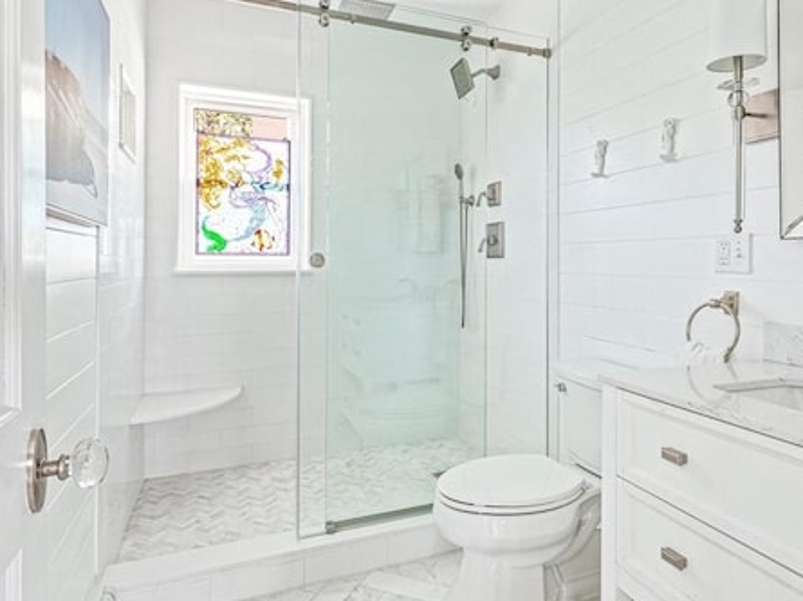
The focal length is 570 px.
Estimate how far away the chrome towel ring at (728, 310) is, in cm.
164.9
